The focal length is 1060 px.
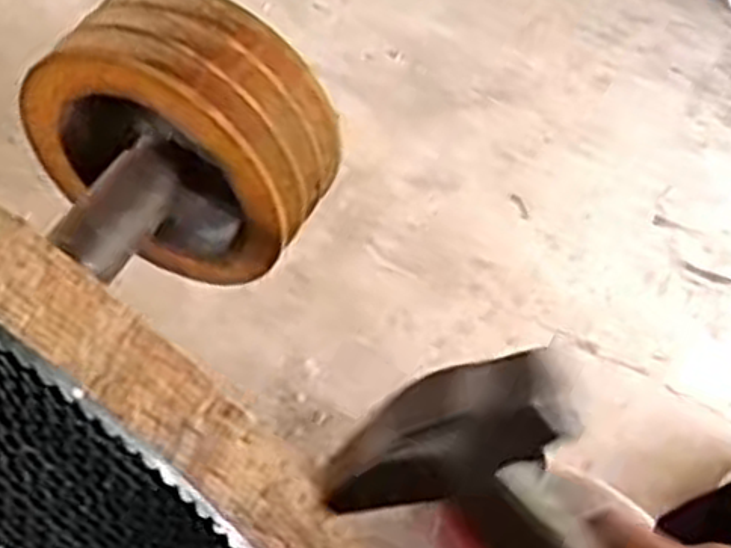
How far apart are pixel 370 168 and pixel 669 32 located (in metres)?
0.484

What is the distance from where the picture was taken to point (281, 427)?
1040 millimetres

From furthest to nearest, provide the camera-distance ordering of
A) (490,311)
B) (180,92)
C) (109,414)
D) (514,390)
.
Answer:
1. (490,311)
2. (180,92)
3. (109,414)
4. (514,390)

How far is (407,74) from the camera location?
137.2 cm

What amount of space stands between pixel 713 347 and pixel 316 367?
1.380ft

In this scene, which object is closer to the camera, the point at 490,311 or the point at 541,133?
the point at 490,311

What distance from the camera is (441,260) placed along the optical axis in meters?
1.176

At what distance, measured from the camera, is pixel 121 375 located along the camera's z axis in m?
0.348

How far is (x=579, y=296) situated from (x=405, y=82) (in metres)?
0.389

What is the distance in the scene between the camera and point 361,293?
1.153 meters

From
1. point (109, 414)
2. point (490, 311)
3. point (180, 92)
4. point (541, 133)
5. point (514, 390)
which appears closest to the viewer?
point (514, 390)

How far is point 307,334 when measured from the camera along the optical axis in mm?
1123

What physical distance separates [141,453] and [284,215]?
1.169 feet

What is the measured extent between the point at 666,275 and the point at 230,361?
0.489m

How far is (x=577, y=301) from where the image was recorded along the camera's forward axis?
115.0 cm

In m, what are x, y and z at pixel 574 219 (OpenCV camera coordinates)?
(0.243, -0.063, 1.221)

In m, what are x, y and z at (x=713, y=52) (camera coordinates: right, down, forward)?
(0.470, -0.300, 1.402)

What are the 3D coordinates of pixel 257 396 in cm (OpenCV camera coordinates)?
(-10.6, 12.0, 106.2)

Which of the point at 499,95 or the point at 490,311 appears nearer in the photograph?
the point at 490,311

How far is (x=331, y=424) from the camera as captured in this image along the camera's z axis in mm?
1057

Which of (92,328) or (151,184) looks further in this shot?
(151,184)

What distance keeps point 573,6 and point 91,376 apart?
1244 millimetres

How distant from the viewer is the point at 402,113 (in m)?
1.341
